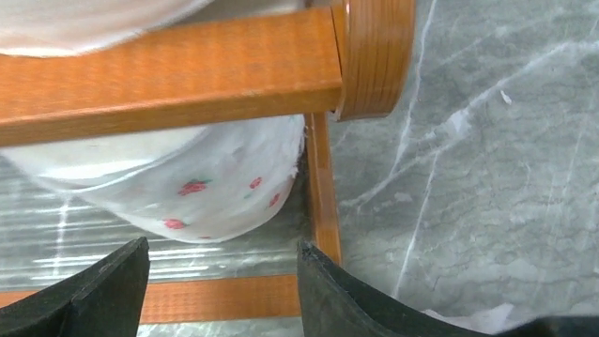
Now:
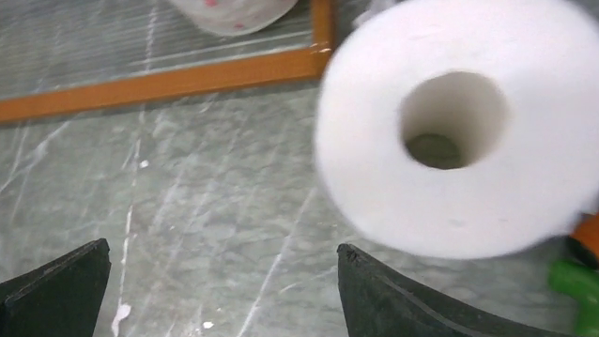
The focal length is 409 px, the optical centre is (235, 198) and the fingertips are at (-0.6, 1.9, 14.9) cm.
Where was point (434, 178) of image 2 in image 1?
out of view
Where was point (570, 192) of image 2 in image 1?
out of view
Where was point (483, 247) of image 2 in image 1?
out of view
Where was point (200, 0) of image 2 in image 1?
[158, 222]
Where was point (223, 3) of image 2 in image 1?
[196, 225]
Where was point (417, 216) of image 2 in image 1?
out of view
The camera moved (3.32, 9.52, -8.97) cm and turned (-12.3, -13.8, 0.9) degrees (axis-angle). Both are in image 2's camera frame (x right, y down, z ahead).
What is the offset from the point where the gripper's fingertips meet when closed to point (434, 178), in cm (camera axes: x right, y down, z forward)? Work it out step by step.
Match in image 1: out of view, so can't triangulate
Depth: about 15.9 cm
Right of the camera = (x - centre x) * depth / focal length = (434 - 235) * 15.9 / 409 = 7.7 cm
Down from the camera = (y - centre y) * depth / focal length = (178 - 198) * 15.9 / 409 = -0.8 cm
Offset = (right, down, depth) - fingertips = (7.7, -0.8, 15.9) - (-0.6, 1.9, 14.9) = (8.3, -2.7, 1.0) cm
Between the fingers? no
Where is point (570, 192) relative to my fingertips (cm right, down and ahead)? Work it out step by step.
Match in image 1: out of view, so can't triangulate
Depth: about 14.3 cm
Right of the camera: about 11.9 cm
Down from the camera: about -0.2 cm
Offset = (right, down, depth) - fingertips = (11.9, -0.2, 14.3) - (-0.6, 1.9, 14.9) = (12.5, -2.1, -0.6) cm
Between the fingers? no
